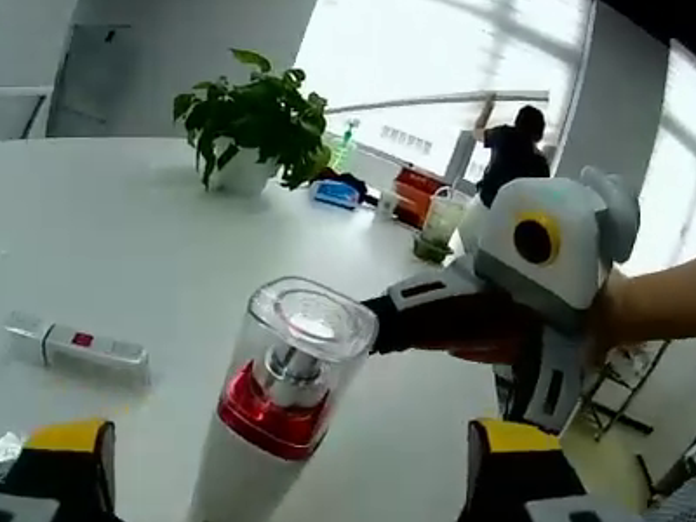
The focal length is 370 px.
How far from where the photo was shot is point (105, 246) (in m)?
0.397

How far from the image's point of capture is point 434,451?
30.2cm

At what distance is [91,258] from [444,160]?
2.114 m

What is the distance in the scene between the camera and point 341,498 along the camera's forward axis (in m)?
0.223

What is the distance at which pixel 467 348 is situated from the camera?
8.48 inches

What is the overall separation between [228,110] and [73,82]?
312.5 cm

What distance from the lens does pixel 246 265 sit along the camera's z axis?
0.509 metres

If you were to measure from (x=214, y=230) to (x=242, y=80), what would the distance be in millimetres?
2082

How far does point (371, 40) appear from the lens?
6.731 ft

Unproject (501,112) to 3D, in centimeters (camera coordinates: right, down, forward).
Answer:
(97.5, -89.6, 199.3)

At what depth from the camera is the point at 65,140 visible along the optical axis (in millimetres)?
790

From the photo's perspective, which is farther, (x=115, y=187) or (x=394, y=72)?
(x=394, y=72)

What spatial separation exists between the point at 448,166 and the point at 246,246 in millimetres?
1843

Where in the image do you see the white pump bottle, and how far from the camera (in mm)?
(268, 409), 109 mm

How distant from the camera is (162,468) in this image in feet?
0.613

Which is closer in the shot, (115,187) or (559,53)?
(115,187)

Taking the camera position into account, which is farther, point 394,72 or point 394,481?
point 394,72

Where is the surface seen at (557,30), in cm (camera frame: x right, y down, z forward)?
(143.7, -146.3, 175.5)
